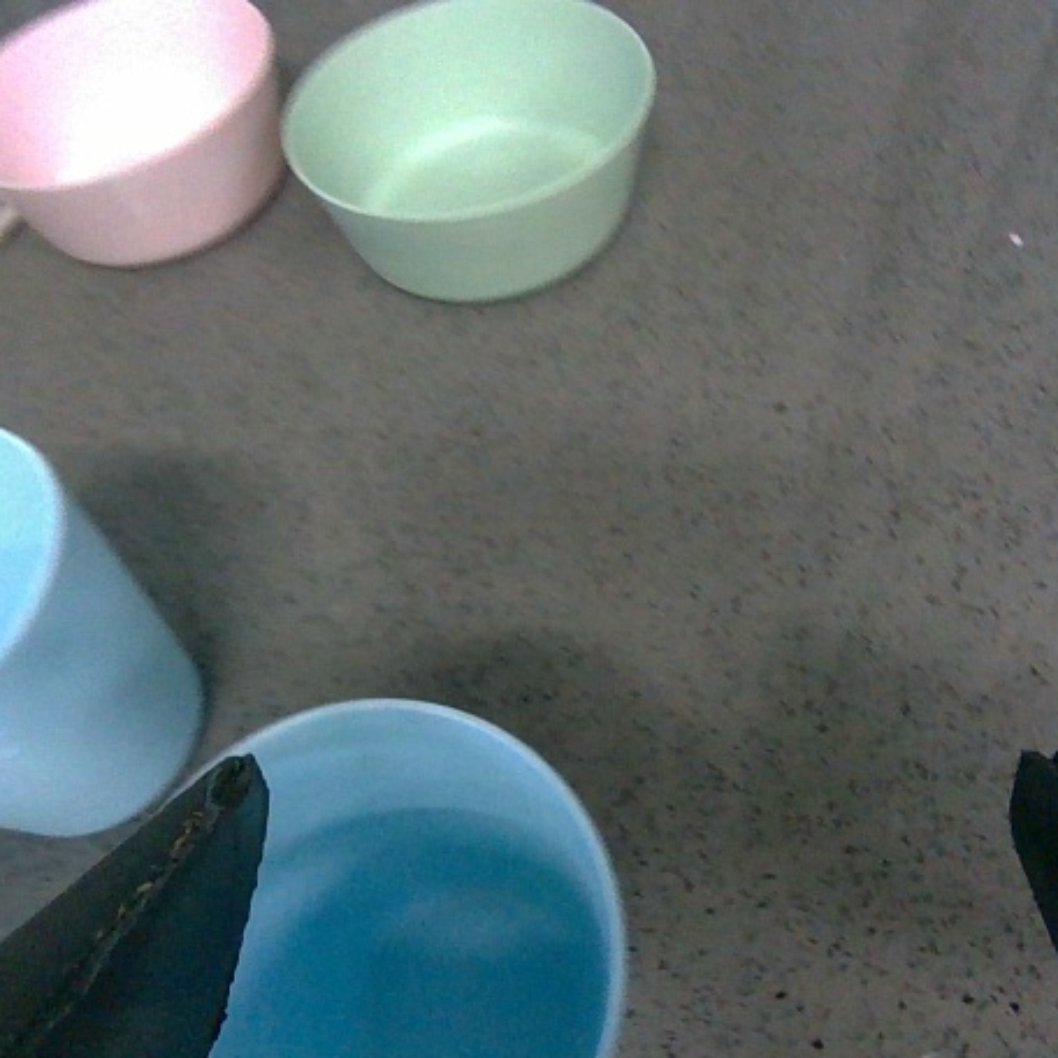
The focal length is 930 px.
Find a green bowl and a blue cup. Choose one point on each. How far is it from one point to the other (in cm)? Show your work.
Green bowl: at (467, 133), depth ≈ 35.3 cm
Blue cup: at (430, 964), depth ≈ 20.6 cm
Offset across the image ≈ 25.5 cm
Depth offset = 35.3 − 20.6 = 14.7 cm
Total distance = √(offset across the image² + depth offset²) = √(25.5² + 14.7²) = 29.4 cm
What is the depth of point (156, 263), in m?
0.344
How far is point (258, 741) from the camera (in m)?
0.145
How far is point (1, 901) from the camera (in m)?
0.228
